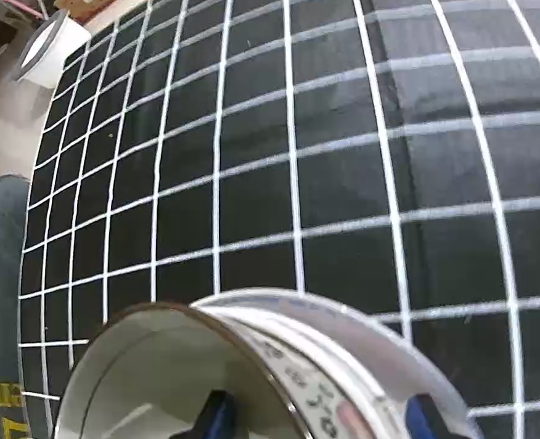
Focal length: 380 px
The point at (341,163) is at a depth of 190mm.
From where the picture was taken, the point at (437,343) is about 144mm away.
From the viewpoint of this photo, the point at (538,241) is 136mm away.
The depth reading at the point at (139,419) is 129mm.
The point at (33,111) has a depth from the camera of 1519mm.
